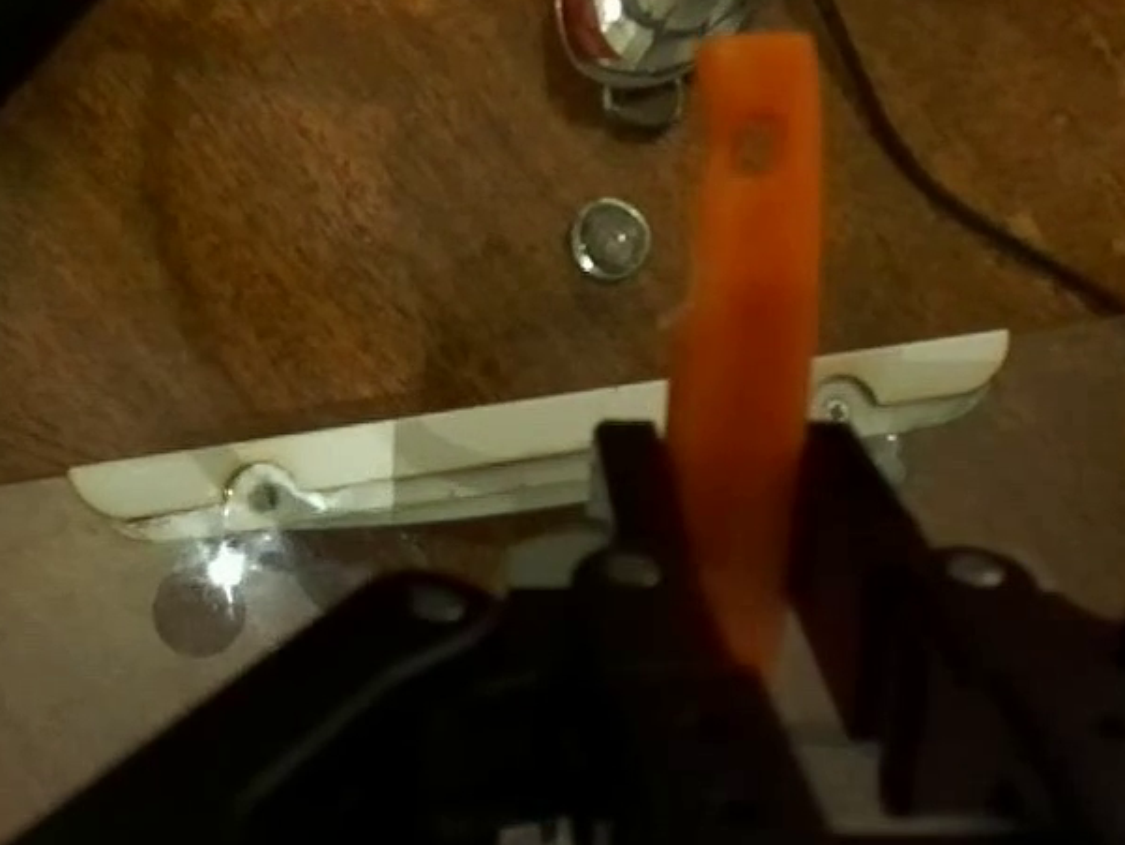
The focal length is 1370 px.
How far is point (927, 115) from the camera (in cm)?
33.1
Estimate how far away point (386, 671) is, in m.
0.110
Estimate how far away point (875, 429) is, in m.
0.288
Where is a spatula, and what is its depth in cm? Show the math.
Position in the image: (751, 310)
Opposite edges: (674, 345), (814, 357)
Apparent size = sqrt((814 - 674)^2 + (357 - 345)^2) = 141 px
Actual size ≈ 1.5 cm
Distance = focal length * actual size / apparent size = 1370 * 1.5 / 141 = 14.6 cm
